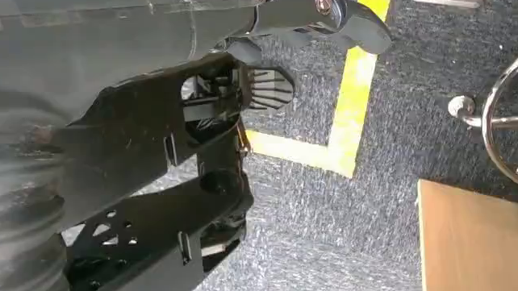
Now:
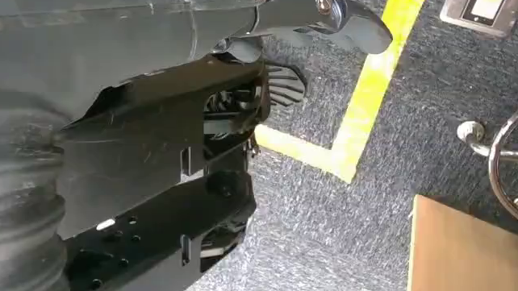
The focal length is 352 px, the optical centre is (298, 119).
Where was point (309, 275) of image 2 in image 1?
[326, 280]
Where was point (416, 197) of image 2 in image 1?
[419, 181]
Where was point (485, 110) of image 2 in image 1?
[471, 83]
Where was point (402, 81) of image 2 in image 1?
[386, 67]
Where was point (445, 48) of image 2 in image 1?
[423, 27]
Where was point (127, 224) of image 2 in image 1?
[123, 228]
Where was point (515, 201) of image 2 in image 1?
out of view
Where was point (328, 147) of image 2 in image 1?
[325, 144]
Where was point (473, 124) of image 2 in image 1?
[462, 99]
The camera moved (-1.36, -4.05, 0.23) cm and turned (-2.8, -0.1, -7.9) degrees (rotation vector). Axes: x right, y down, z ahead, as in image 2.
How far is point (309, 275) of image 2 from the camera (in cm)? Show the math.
In image 1: (326, 280)
Lens distortion: small
With the camera's turn undone = (326, 280) rotated by (2.8, 0.1, 7.9) degrees = (305, 262)
Disparity in y = 262 - 275 = -13 px
Pixels from centre = 262 - 119 = 143 px
Depth = (focal length × move down - pixels from centre × move ahead) / disparity = (352 × (-4.05) - 143 × 0.23) / (-13) = (-1425.6 - 32.89) / (-13) = -1458.49 / (-13) = 112.2 cm
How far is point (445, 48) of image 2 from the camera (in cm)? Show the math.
In image 1: (423, 27)
Lens distortion: small
With the camera's turn undone = (423, 27) rotated by (2.8, 0.1, 7.9) degrees = (438, 27)
Disparity in y = 27 - 48 = -21 px
Pixels from centre = 27 - 119 = -92 px
Depth = (focal length × move down - pixels from centre × move ahead) / disparity = (352 × (-4.05) - (-92) × 0.23) / (-21) = (-1425.6 - (-21.16)) / (-21) = -1404.44 / (-21) = 66.9 cm
